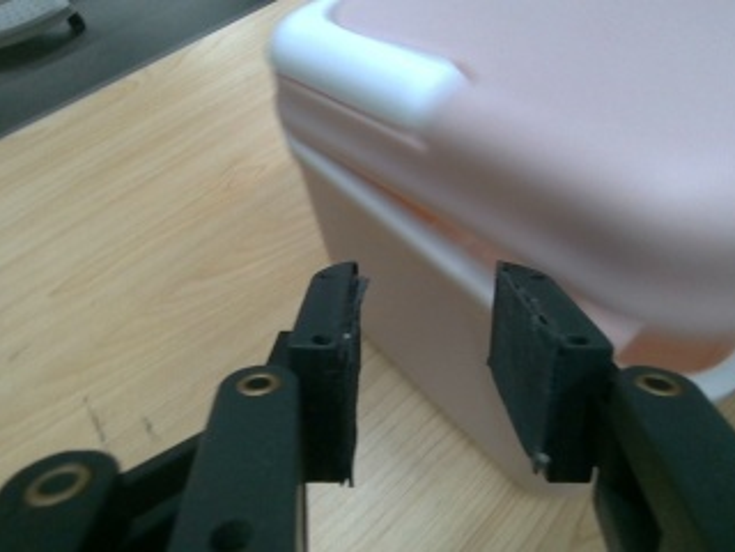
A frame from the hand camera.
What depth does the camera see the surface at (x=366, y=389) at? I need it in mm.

249 mm

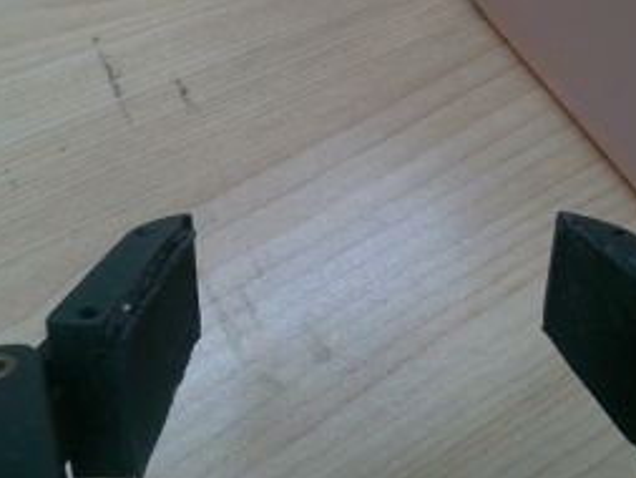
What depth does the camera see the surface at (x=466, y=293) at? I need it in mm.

165 mm

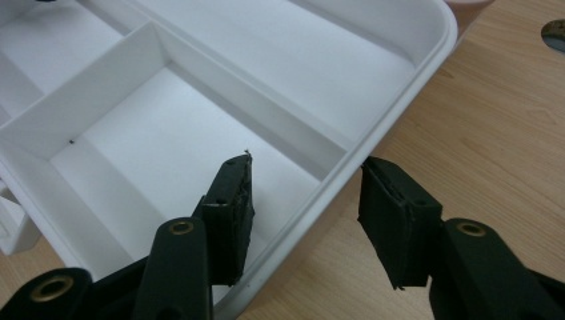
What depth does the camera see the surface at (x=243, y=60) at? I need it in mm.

136 mm

